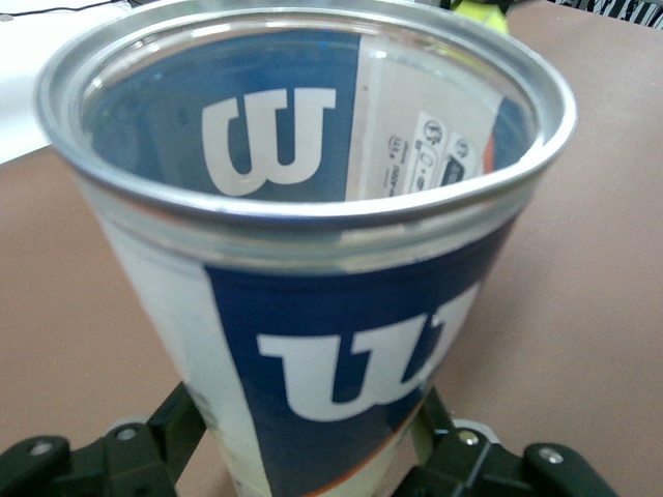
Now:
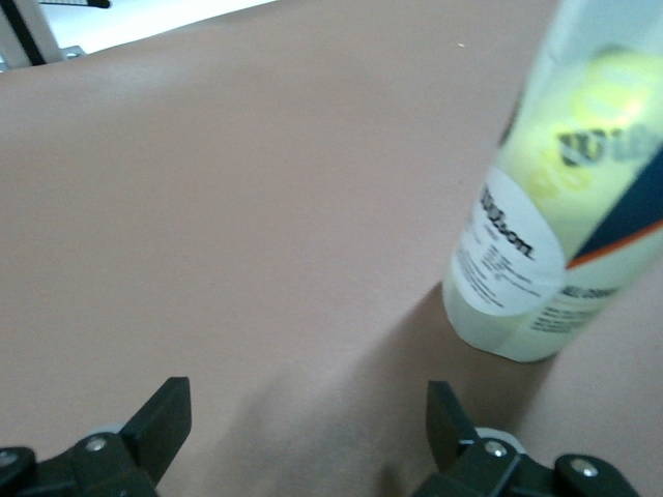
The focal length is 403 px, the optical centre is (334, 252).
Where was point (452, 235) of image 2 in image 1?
hidden
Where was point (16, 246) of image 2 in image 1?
out of view
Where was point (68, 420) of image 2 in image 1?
out of view
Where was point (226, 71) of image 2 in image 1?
[60, 204]
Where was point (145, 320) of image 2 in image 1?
out of view
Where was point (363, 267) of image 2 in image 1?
hidden
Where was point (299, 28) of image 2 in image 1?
hidden
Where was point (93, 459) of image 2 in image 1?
on the gripper
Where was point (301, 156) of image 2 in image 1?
[120, 304]
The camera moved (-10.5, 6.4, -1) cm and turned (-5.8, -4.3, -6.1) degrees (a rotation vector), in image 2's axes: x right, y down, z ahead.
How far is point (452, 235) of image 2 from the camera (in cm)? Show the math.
In image 1: hidden, so can't triangulate
Depth ≈ 26.4 cm
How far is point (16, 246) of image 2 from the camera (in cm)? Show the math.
In image 1: out of view, so can't triangulate
Depth ≈ 23.1 cm
